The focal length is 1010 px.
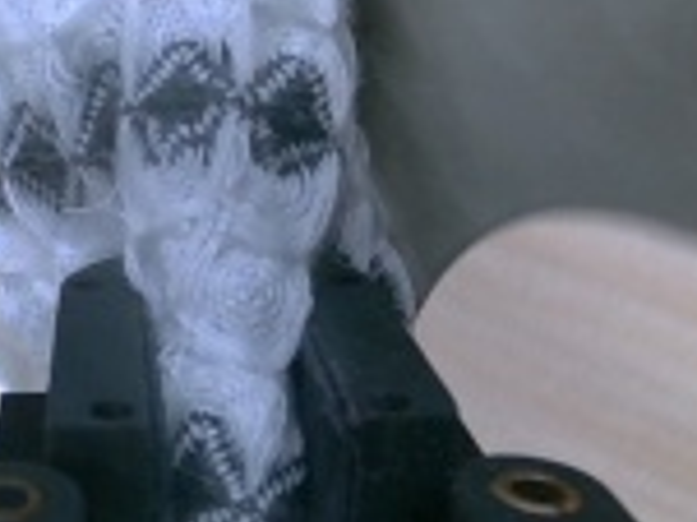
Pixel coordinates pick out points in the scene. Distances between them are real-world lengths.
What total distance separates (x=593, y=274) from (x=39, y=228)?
125 mm

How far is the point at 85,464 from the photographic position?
7.3cm

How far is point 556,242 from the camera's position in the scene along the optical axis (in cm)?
20.3

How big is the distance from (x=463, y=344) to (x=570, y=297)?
0.023 m

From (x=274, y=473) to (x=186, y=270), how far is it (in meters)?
0.020

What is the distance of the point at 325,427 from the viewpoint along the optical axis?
84mm

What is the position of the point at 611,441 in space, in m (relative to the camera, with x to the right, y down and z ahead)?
(0.044, 0.031, 0.186)

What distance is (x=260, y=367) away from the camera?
9.2 centimetres

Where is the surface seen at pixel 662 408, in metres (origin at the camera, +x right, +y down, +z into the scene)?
(0.053, 0.026, 0.192)

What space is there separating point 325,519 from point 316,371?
12 millimetres

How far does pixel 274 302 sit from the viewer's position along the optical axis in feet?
0.308

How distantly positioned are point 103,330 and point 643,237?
143mm

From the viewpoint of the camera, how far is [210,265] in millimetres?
93

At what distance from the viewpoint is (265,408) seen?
9.0 cm

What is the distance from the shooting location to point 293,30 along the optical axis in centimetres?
9.4

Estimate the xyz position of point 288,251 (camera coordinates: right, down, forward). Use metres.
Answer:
(-0.006, -0.001, 0.096)

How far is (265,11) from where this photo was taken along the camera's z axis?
3.67 inches
